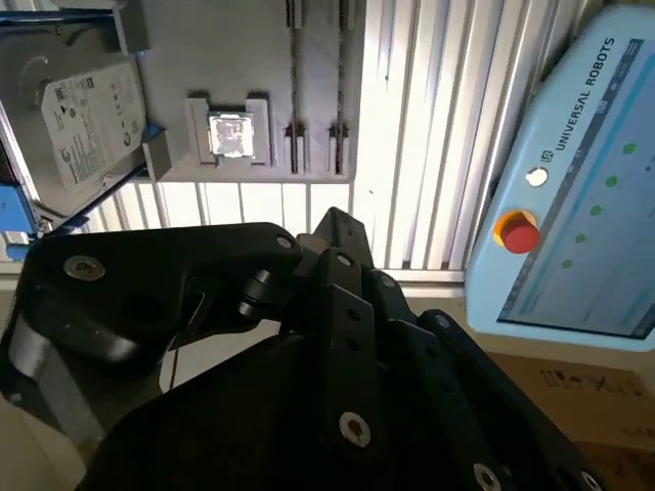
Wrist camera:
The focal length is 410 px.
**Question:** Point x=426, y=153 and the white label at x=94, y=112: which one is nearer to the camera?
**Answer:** The white label at x=94, y=112.

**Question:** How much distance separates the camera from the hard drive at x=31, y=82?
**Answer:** 20.2cm.

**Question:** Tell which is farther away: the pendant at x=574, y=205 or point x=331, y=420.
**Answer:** The pendant at x=574, y=205.

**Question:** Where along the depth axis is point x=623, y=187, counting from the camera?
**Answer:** 33.6cm.

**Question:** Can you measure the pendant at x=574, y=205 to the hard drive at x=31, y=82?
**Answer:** 39.1cm.

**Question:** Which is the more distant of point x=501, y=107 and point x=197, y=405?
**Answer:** Point x=501, y=107.

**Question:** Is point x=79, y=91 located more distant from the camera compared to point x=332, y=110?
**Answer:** No.

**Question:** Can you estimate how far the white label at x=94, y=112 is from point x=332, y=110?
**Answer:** 16.9cm.

